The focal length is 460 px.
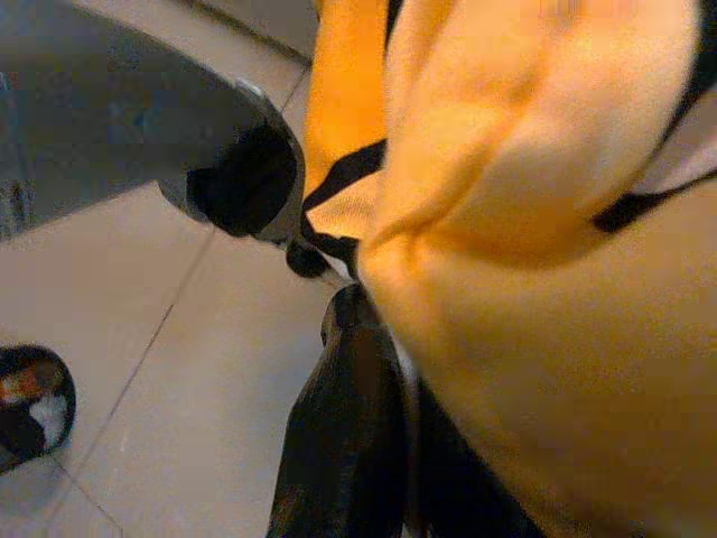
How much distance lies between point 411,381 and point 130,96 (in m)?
0.188

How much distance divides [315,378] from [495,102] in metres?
0.049

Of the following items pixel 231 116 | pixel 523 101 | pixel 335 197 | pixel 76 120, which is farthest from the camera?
pixel 231 116

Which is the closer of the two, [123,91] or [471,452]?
[471,452]

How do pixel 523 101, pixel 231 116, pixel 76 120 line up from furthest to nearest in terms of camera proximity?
pixel 231 116, pixel 76 120, pixel 523 101

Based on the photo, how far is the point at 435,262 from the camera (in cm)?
6.3

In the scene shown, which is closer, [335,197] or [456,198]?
[456,198]

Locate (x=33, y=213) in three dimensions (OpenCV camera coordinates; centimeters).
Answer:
(-13.3, -2.2, 18.6)

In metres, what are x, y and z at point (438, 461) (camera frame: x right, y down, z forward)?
(0.011, 0.027, 0.064)

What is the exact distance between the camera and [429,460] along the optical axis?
65 millimetres

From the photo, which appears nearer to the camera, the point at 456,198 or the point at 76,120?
the point at 456,198

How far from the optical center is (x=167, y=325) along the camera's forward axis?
0.684 metres

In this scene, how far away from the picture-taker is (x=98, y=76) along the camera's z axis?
0.178 m

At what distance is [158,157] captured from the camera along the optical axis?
0.745 feet

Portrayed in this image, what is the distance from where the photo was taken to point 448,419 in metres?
0.063

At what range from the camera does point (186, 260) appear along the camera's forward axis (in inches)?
26.55

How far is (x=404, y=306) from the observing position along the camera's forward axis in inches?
2.56

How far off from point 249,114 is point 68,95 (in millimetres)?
129

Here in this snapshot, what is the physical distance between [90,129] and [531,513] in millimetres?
201

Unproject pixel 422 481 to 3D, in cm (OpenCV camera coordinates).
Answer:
(1.0, 3.1, 6.7)

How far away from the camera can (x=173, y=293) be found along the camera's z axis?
2.234 ft
